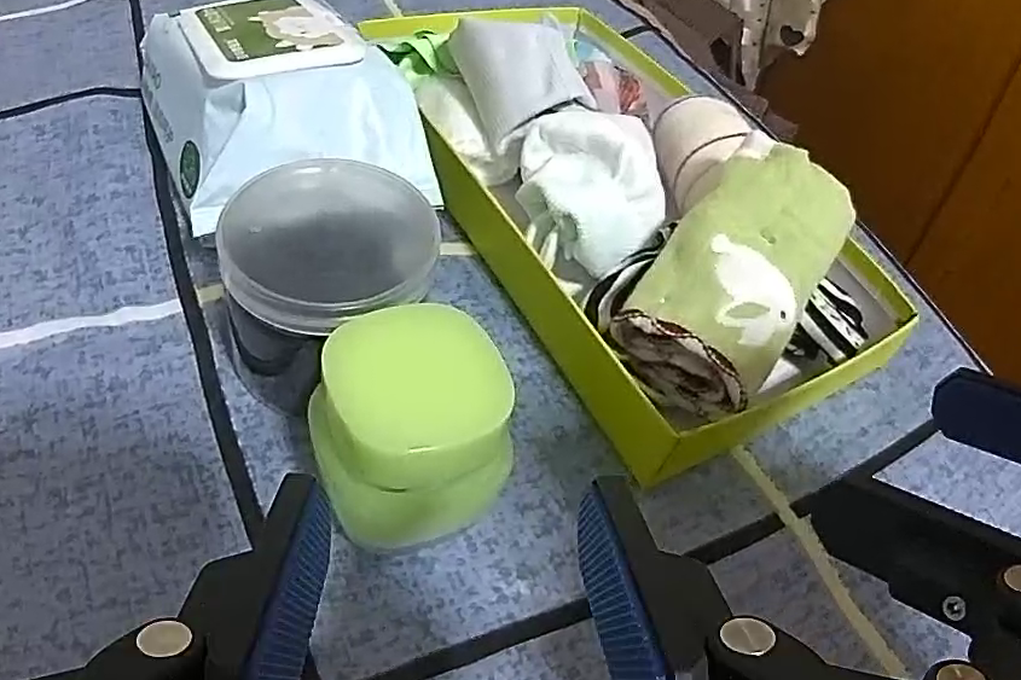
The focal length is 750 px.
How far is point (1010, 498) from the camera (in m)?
0.249
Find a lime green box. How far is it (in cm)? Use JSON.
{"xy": [695, 452], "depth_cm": 23.6}
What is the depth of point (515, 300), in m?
0.289
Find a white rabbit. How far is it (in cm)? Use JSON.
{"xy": [743, 271], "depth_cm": 24.4}
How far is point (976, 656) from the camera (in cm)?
9.0
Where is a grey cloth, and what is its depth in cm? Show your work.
Pixel: (526, 77)
Edges: (470, 93), (567, 47)
Span in pixels = √((567 - 470)² + (93 - 47)²) = 107 px
Real span ≈ 4.8 cm
Depth = focal length × real span / span in pixels = 750 × 4.8 / 107 = 33.6 cm
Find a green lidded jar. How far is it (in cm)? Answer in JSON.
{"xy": [411, 416], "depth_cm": 18.3}
